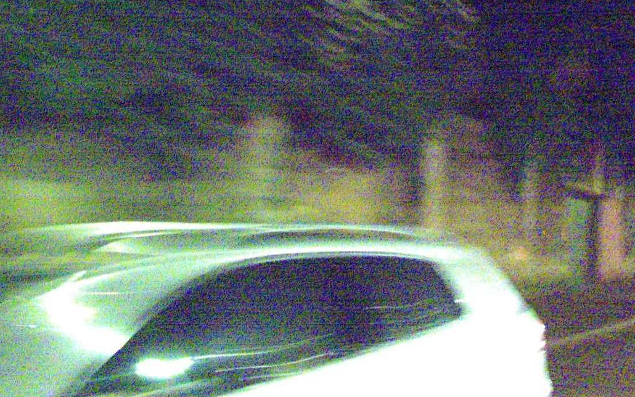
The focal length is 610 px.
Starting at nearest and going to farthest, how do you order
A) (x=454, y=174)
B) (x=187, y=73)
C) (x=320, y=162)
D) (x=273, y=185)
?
1. (x=187, y=73)
2. (x=273, y=185)
3. (x=320, y=162)
4. (x=454, y=174)

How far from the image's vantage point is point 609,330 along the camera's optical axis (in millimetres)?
9110

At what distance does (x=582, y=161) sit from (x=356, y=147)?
8343mm

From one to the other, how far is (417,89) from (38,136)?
507 centimetres

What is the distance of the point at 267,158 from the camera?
24.7ft

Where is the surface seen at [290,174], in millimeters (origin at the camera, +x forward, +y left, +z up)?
(7696, 352, 298)

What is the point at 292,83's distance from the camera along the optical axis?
7002mm

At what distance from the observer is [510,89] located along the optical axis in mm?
11405

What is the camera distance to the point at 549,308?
33.7ft

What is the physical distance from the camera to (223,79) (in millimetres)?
6622

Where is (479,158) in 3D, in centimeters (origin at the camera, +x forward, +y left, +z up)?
(1108, -281, 67)

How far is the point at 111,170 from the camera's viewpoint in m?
6.03

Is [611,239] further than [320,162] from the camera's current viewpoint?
Yes

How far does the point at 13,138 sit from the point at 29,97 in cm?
46

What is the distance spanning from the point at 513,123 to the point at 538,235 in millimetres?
2369

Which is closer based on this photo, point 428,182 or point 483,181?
point 428,182

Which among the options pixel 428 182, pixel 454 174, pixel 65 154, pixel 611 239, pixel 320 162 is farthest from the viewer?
pixel 611 239

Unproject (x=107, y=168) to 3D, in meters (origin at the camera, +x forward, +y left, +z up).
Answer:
(6.00, 2.12, 0.29)

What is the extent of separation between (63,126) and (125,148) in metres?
0.66

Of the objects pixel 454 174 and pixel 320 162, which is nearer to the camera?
pixel 320 162

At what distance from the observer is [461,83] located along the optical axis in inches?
401

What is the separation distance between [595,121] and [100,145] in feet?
47.4

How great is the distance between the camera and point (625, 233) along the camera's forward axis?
52.7 ft
